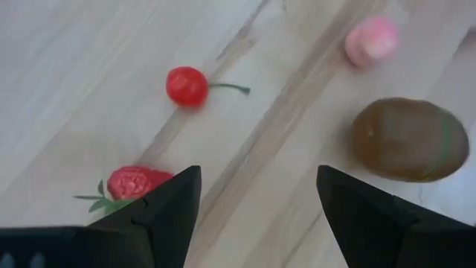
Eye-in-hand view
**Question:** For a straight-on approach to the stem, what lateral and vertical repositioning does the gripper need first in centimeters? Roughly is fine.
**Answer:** left: 2 centimetres, then up: 3 centimetres

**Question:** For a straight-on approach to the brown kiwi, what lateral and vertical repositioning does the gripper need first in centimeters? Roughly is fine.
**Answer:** right: 8 centimetres, then up: 1 centimetre

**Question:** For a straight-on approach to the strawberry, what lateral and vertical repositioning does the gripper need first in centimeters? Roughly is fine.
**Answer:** left: 6 centimetres, then down: 1 centimetre

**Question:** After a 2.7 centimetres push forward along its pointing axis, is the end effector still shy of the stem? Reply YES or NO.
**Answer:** YES

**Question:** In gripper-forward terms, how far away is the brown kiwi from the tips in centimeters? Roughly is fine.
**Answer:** 3 centimetres

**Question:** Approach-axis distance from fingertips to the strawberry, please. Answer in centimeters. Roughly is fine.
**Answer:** 1 centimetre

